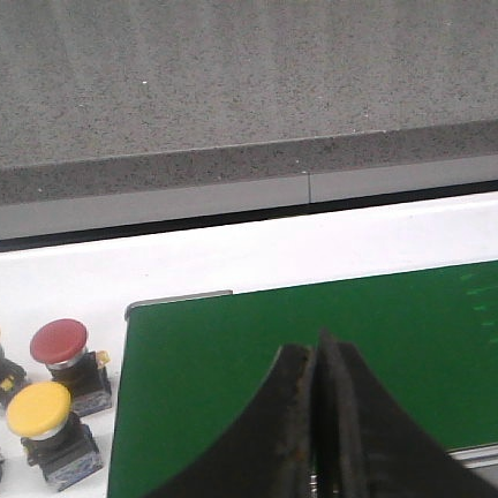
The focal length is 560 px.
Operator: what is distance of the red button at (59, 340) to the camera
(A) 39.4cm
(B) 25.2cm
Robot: A
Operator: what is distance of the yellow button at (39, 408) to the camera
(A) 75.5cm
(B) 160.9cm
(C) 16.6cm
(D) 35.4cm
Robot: D
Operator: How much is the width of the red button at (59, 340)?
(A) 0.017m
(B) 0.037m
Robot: B
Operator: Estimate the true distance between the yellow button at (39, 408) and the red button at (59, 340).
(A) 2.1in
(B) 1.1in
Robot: A
